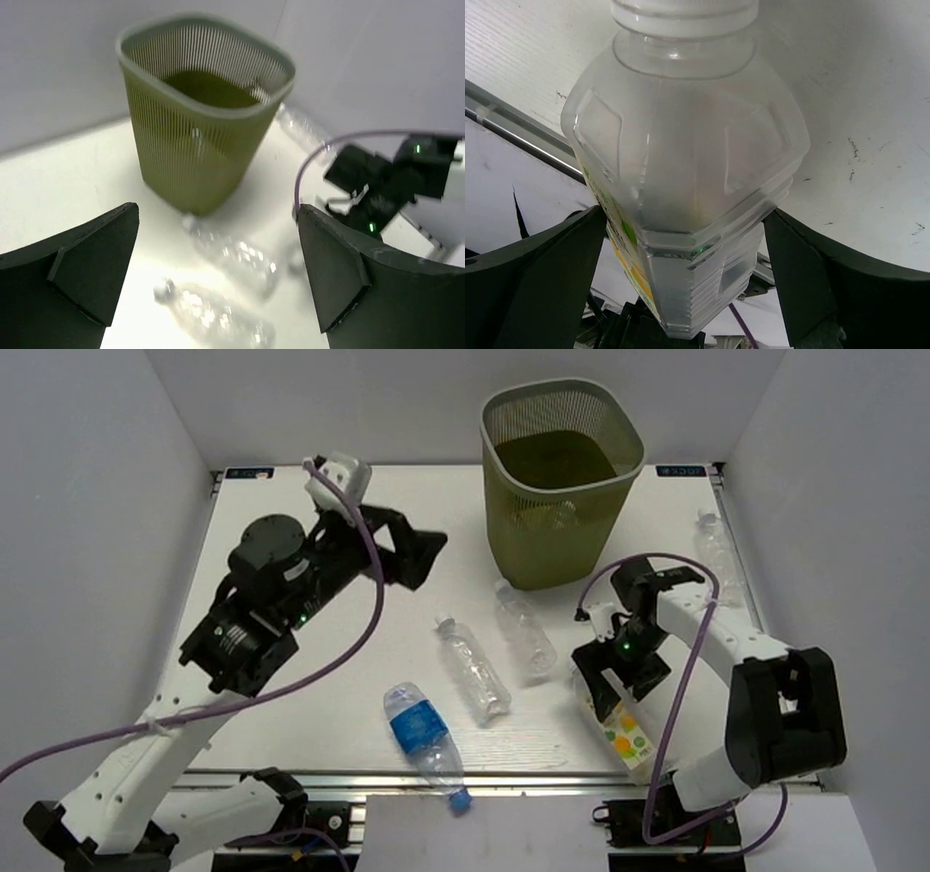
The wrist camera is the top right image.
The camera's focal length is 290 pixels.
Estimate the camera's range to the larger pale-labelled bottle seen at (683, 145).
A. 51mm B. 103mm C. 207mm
B
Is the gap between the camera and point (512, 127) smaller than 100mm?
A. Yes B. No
B
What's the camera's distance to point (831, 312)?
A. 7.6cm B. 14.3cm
A
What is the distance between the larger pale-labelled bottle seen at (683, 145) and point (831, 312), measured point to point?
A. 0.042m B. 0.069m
B
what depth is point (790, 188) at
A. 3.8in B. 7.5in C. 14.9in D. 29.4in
B
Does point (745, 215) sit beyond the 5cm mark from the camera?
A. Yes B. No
A
